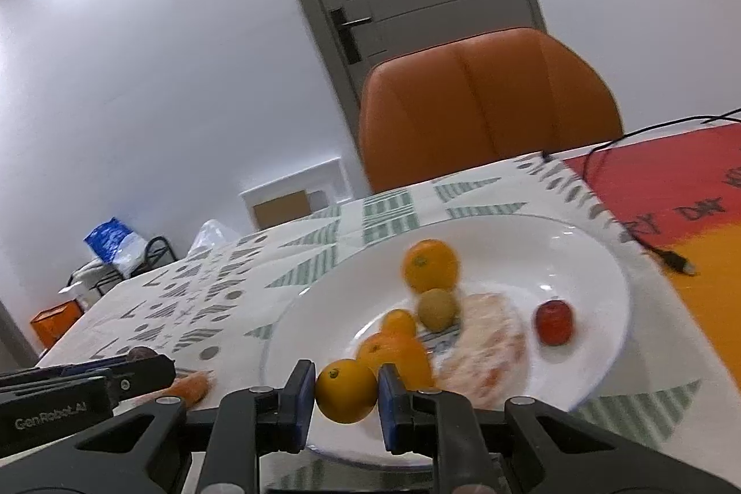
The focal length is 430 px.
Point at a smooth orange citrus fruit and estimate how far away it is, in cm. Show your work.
Location: (431, 263)
Endpoints: (401, 269), (458, 262)
Span in pixels = sqrt((458 - 401)^2 + (269 - 262)^2) = 57 px
True span: about 3.8 cm
Depth = focal length * true span / span in pixels = 430 * 3.8 / 57 = 28.7 cm
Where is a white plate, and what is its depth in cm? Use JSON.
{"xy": [533, 258], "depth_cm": 25.2}
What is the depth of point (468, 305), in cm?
24.6
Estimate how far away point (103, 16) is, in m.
1.427
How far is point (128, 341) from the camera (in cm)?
40.8
